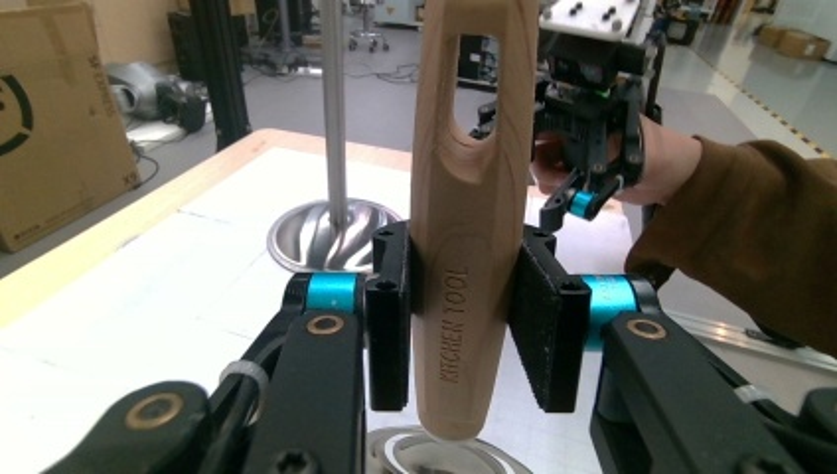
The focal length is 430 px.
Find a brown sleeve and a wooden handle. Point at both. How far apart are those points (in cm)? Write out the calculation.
Brown sleeve: pixel (743, 232), depth ≈ 32.6 cm
Wooden handle: pixel (468, 172), depth ≈ 8.5 cm
Gap in the image plane ≈ 24.1 cm
Depth gap = 32.6 − 8.5 = 24.1 cm
Straight-line distance = √(gap in the image plane² + depth gap²) = √(24.1² + 24.1²) = 34.1 cm
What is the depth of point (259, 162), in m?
0.591
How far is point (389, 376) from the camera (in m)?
0.082
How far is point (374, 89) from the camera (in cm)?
288.6
